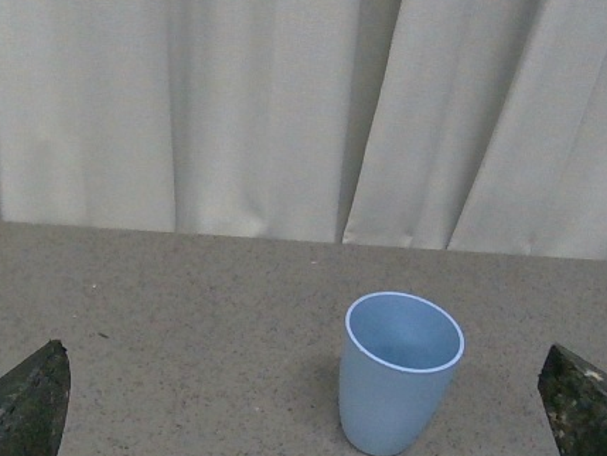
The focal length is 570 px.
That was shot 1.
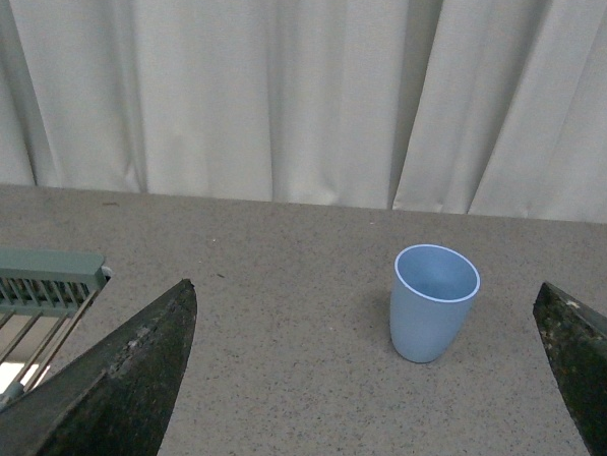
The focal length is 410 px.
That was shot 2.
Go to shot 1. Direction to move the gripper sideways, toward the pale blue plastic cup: right.
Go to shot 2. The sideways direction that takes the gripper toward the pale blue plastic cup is right.
